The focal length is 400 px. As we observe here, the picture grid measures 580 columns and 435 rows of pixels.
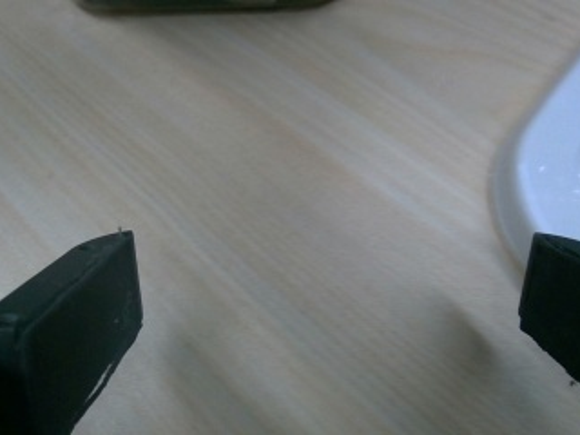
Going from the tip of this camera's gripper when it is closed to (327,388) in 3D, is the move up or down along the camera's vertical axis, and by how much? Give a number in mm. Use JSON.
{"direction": "down", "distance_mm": 38}

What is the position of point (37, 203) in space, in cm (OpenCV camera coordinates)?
(-8.2, -0.4, 12.8)

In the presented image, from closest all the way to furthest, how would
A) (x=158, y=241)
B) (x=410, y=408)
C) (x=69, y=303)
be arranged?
(x=69, y=303) < (x=410, y=408) < (x=158, y=241)

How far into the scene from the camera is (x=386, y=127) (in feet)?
0.446

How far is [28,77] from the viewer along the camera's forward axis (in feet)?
0.500

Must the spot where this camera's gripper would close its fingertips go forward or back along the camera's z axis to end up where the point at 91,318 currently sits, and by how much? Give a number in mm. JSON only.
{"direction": "back", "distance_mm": 45}

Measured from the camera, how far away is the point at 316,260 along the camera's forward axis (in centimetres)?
11.6

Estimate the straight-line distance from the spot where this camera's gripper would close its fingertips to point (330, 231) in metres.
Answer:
0.009

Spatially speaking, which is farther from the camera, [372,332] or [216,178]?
[216,178]

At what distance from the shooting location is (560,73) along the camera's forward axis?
14.4 cm

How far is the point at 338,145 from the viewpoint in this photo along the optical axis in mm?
133

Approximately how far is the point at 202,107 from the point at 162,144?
2.0 centimetres

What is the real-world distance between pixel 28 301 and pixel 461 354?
9.8 centimetres

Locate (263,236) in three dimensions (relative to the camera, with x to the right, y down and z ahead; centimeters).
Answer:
(-0.8, 0.6, 12.0)

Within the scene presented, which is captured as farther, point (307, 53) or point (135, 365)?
point (307, 53)

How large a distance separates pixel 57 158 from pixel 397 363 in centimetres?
12.7

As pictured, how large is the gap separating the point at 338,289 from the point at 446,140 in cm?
6.4

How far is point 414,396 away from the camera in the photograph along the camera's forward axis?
100 millimetres

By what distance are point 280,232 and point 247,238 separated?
0.033 ft

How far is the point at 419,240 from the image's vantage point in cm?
11.8

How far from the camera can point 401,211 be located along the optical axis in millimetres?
122

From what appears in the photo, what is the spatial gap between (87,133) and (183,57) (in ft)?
0.154

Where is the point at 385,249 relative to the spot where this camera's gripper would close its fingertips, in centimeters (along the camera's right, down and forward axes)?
(1.9, 0.3, 0.5)

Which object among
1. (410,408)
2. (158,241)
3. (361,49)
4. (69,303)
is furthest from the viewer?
(361,49)

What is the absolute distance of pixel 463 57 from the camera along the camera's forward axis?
149mm

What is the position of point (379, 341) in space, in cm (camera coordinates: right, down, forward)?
(2.4, 3.3, 10.6)

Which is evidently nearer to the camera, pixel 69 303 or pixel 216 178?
pixel 69 303
